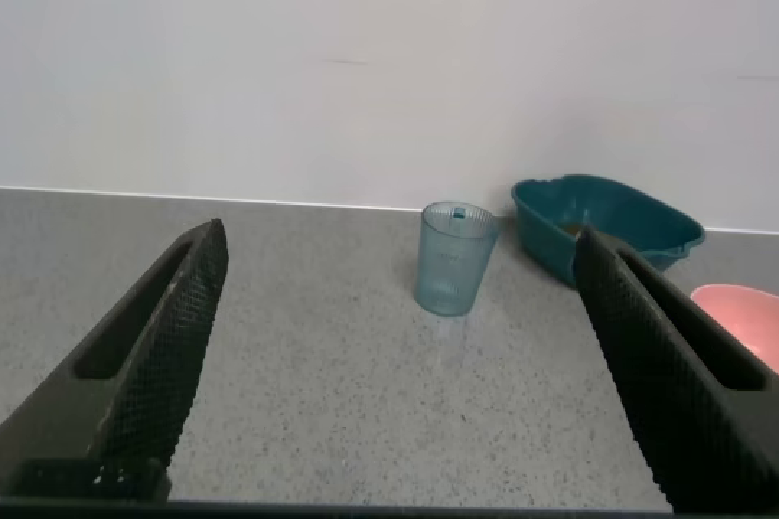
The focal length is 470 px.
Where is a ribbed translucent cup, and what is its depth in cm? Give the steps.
Location: (456, 274)
Edge pixels: (452, 314), (461, 203)
Apparent size = sqrt((461 - 452)**2 + (314 - 203)**2) = 111 px
Physical size ~ 12.7 cm
Distance = focal length * physical size / apparent size = 470 * 12.7 / 111 = 53.8 cm
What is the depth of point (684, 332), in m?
0.087
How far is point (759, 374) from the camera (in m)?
0.075
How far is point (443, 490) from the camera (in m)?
0.354
